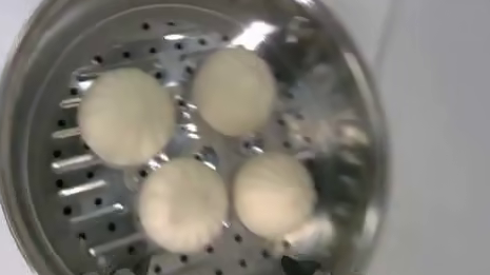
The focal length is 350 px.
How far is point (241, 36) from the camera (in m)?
0.333
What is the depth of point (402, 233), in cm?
47.3
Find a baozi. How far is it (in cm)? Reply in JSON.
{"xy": [182, 202], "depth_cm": 26.1}
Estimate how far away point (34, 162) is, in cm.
26.3
